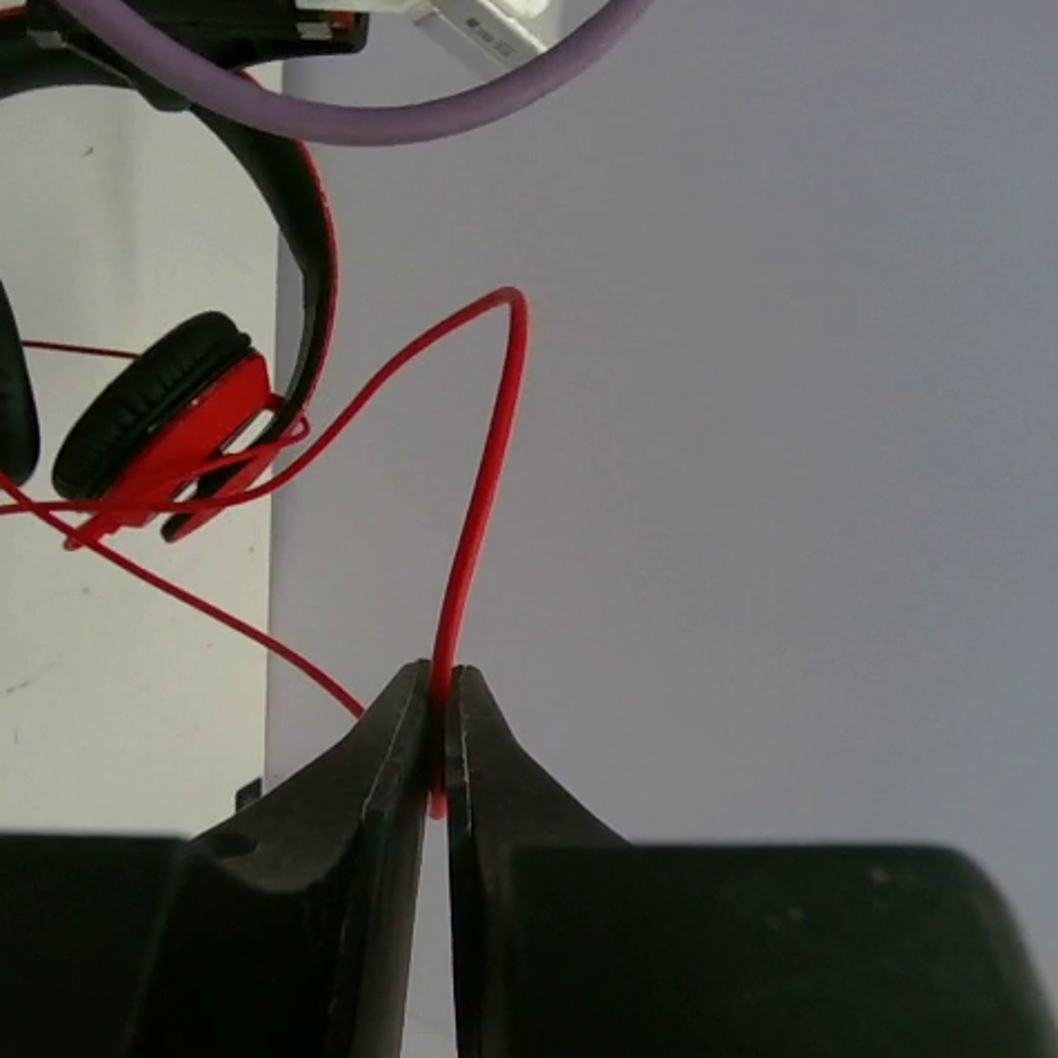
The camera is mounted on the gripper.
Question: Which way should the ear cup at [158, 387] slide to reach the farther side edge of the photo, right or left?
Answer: right

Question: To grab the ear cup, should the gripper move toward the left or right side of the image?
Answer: left

